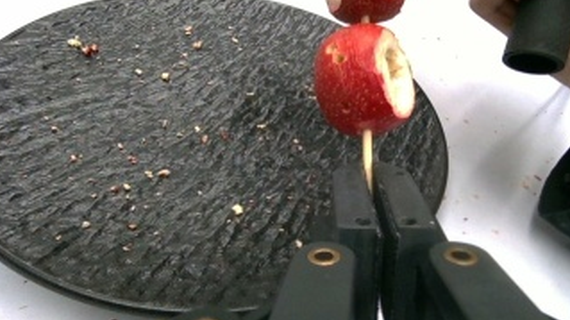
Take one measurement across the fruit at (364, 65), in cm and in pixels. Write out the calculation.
Physical size ≈ 2.7 cm
Edge pixels: (364, 24), (364, 131)
Size in the image = 131 - 24 = 107 px
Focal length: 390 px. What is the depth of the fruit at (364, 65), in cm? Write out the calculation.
Depth = focal length × physical size / size in the image = 390 × 2.7 / 107 = 9.8 cm
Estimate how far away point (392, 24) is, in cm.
32.3
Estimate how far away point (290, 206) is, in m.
0.158
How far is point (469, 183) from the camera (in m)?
0.207
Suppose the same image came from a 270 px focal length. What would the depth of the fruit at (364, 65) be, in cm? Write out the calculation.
Depth = focal length × physical size / size in the image = 270 × 2.7 / 107 = 6.8 cm
